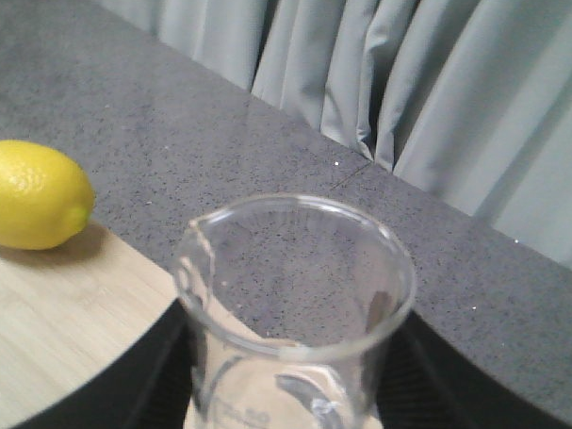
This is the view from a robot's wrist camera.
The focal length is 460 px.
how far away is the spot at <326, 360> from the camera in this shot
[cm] It's about 8.6 cm away.
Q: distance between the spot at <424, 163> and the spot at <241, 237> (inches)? I get 17.8 in.
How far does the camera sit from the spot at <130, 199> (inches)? About 15.8 in.
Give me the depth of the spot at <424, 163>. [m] The spot at <424, 163> sits about 0.532 m away.
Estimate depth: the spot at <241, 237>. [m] Close to 0.118 m.
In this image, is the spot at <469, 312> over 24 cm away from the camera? Yes
